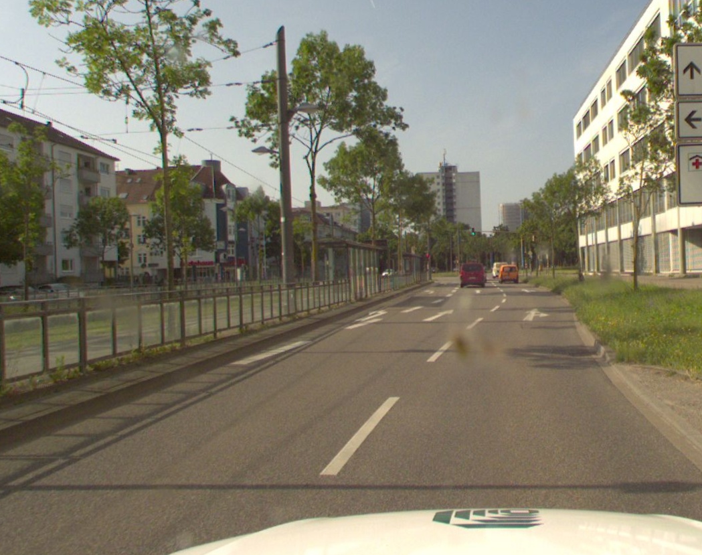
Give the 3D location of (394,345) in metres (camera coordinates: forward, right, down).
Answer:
(12.99, 0.97, 1.33)

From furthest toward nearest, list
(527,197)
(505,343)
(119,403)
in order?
(527,197), (505,343), (119,403)

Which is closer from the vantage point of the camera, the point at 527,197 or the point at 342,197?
the point at 342,197

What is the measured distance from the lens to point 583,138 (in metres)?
68.1

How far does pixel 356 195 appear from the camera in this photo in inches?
1568

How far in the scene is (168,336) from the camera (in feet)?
43.2

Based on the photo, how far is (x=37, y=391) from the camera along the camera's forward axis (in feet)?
26.3

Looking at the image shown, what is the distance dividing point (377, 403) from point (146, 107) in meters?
8.10

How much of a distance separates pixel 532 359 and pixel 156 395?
5.71m

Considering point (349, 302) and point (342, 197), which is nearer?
point (349, 302)

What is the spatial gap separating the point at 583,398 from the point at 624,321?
24.7ft

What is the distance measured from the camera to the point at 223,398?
8.25 m

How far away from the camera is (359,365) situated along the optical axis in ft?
34.0

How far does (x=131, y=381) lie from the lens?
8932 mm

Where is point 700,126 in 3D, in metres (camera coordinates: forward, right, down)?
(9.30, 5.52, -2.34)

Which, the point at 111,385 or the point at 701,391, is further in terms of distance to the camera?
the point at 111,385

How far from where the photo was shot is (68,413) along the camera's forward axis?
24.7 ft

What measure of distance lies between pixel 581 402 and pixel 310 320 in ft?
38.2

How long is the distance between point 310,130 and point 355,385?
17634mm

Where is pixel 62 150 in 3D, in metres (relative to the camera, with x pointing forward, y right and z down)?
(71.01, -27.43, -12.51)

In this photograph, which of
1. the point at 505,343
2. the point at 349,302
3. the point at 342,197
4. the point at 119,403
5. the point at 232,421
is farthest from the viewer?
the point at 342,197

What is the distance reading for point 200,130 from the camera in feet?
64.1

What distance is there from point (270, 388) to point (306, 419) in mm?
1989
